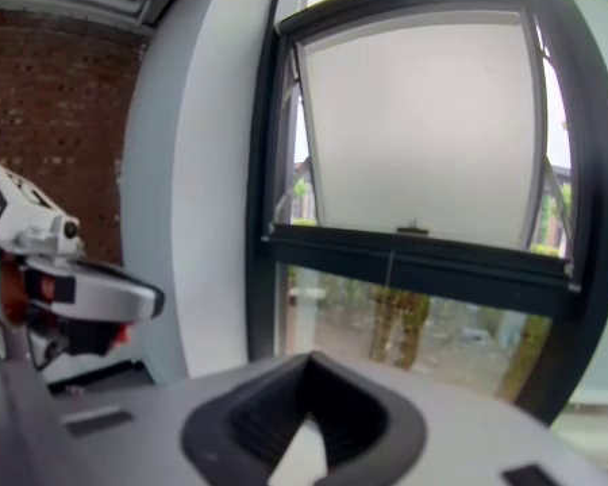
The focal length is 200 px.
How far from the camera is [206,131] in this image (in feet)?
1.671

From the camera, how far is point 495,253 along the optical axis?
31.1 cm

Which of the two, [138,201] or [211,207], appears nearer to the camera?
[211,207]

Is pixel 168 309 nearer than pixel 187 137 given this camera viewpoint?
No

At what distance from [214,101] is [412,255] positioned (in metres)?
0.676

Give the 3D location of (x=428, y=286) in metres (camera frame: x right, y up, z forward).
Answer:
(0.277, -0.095, 0.400)

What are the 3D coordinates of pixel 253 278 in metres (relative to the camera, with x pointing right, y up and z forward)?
(-0.176, -0.123, 0.686)

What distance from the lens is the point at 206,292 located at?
0.574m

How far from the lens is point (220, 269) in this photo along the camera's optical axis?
2.013 ft

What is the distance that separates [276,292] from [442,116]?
0.852 m

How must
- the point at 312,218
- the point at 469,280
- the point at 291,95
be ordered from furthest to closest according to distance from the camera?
the point at 312,218
the point at 291,95
the point at 469,280

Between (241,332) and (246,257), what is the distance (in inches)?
11.54

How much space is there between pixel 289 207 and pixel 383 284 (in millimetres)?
481

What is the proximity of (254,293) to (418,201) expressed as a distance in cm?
66.6

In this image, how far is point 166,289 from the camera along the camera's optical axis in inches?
20.89

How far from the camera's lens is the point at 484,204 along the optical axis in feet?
1.715

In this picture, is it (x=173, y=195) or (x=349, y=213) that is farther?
(x=349, y=213)

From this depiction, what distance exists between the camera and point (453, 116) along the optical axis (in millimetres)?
489

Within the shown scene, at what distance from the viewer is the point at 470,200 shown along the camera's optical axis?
0.546 m

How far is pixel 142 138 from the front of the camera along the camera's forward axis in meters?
0.692

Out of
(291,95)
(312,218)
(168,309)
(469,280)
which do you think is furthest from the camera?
(312,218)

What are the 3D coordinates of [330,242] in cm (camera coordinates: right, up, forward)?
(7.0, 0.2, 53.7)

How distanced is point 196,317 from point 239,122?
63.1 centimetres
